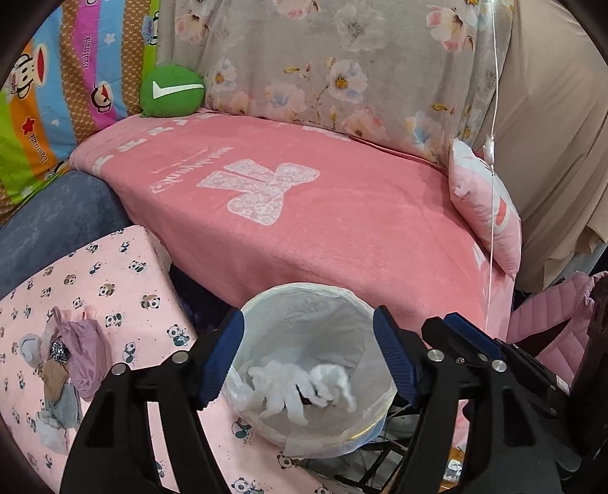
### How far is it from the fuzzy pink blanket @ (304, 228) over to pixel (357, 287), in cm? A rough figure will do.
They're about 14 centimetres apart.

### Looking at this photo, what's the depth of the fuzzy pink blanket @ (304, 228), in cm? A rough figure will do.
Maybe 43 centimetres.

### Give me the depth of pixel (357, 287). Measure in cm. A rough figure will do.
About 37 centimetres.

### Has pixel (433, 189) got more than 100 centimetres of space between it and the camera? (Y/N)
N.

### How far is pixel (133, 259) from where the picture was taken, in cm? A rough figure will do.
The camera is 35 centimetres from pixel (133, 259).

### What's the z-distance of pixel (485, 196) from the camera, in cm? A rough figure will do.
It's roughly 46 centimetres from the lens.

